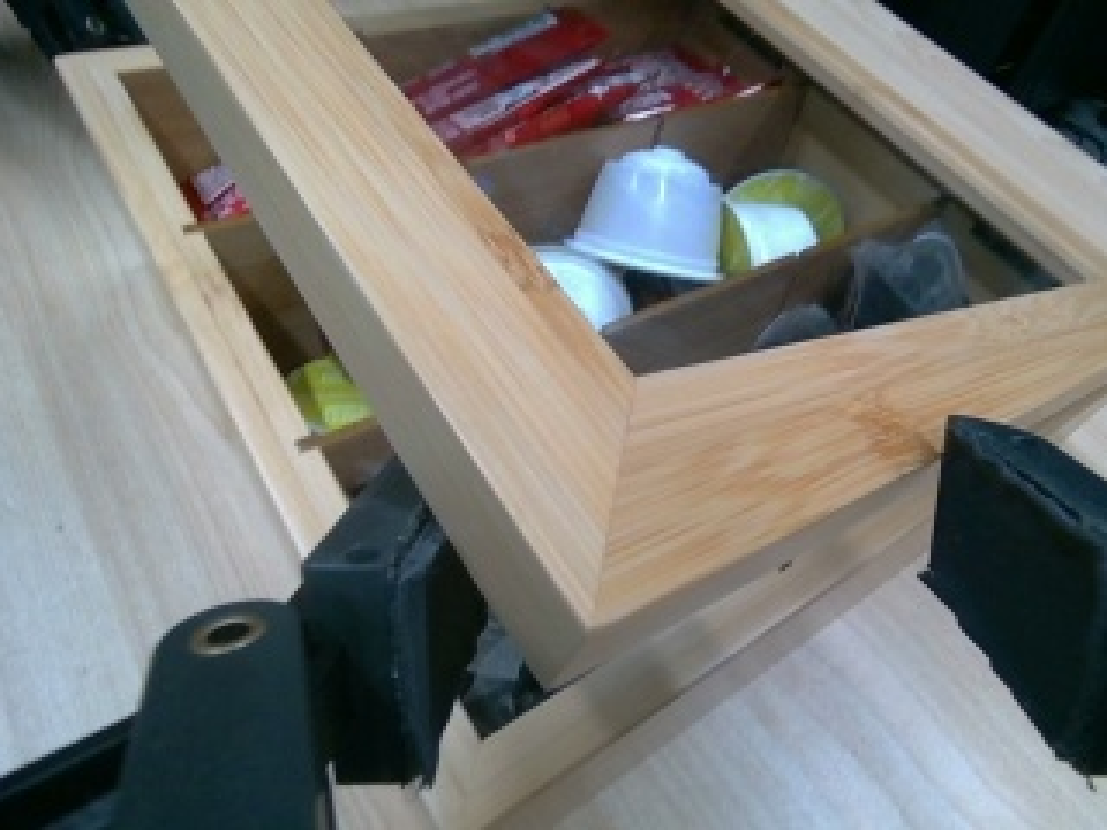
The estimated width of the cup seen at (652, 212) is 3.9 centimeters.
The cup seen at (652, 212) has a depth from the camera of 22.0 centimeters.
